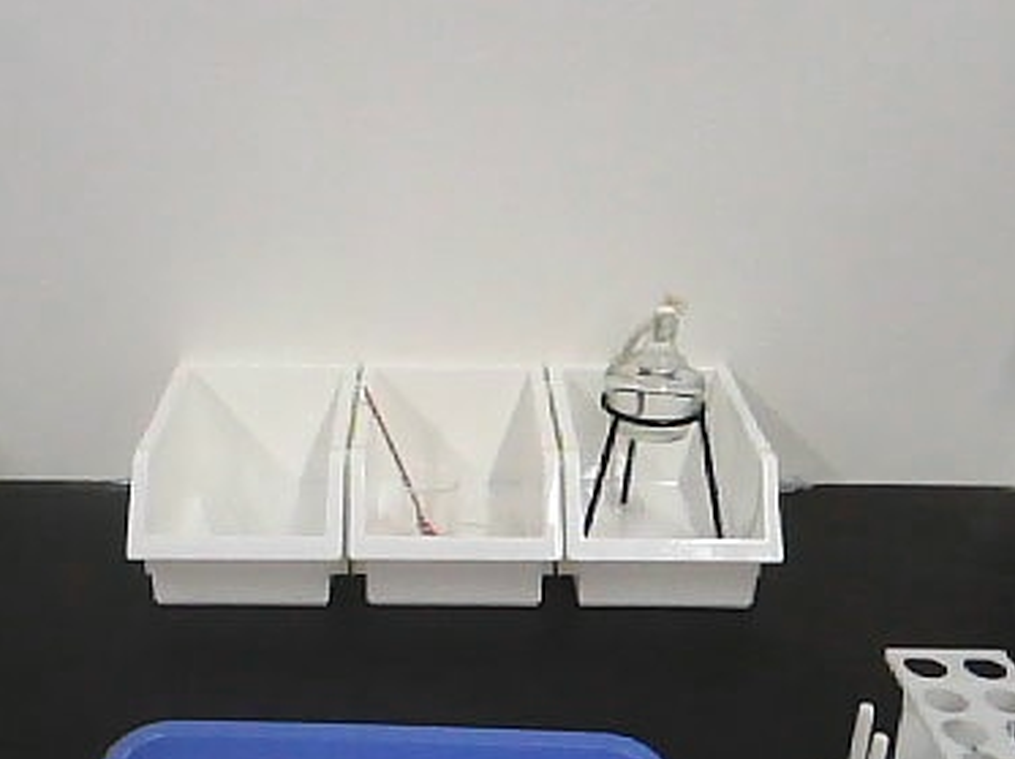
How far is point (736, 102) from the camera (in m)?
1.050
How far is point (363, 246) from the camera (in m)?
1.100
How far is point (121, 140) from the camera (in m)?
1.065
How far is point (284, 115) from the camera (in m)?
1.057
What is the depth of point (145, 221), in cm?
109.1
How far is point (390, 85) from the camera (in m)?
1.047
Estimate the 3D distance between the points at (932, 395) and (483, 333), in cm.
39.2
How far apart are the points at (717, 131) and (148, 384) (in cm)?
51.4
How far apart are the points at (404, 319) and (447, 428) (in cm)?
10.1
